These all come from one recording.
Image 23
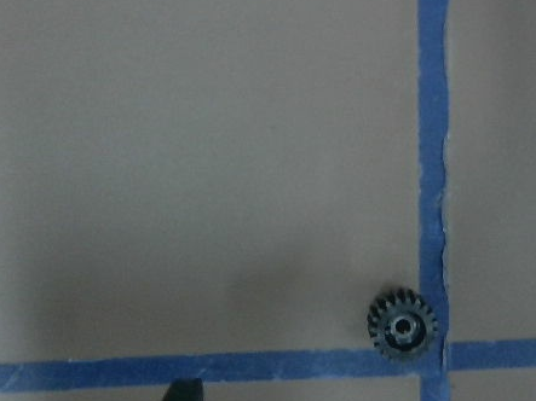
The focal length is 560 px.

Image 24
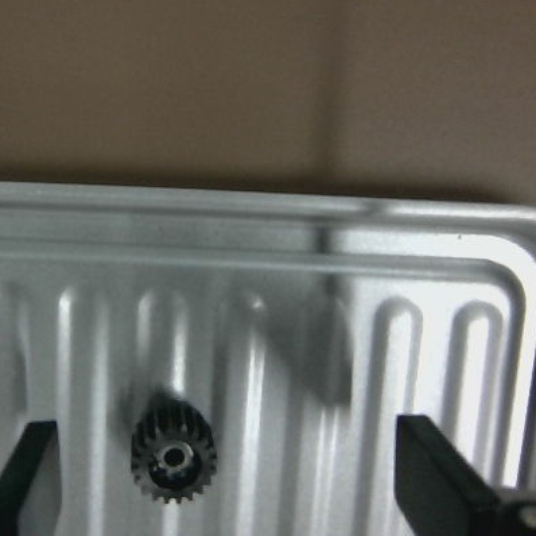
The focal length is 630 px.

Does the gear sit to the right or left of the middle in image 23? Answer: Right.
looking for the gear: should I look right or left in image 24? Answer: Left.
